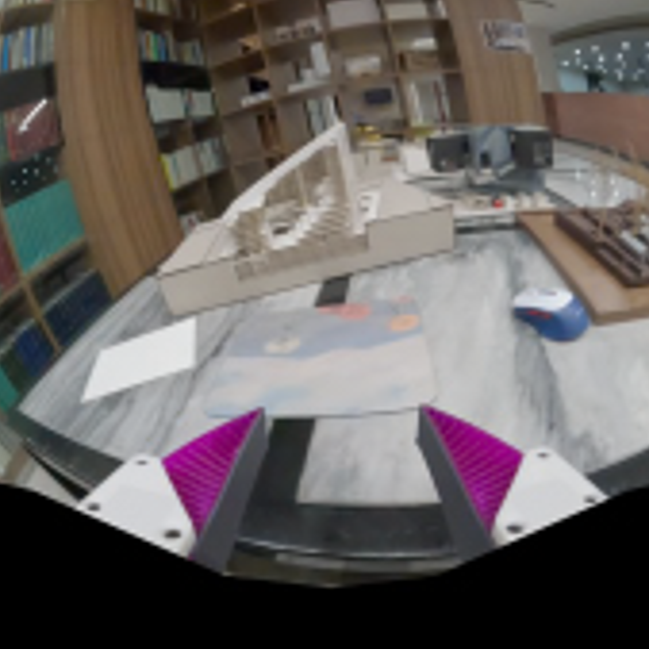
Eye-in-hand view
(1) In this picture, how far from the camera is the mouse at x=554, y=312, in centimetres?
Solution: 32.2 centimetres.
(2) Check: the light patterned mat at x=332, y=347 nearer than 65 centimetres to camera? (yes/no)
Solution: Yes.
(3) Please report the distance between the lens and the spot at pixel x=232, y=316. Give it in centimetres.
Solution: 54.4 centimetres.
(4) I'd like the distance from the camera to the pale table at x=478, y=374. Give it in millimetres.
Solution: 325 millimetres.
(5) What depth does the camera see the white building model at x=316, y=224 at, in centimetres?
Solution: 53.4 centimetres.
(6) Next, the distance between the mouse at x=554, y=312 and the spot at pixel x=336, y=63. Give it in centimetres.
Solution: 285.9 centimetres.
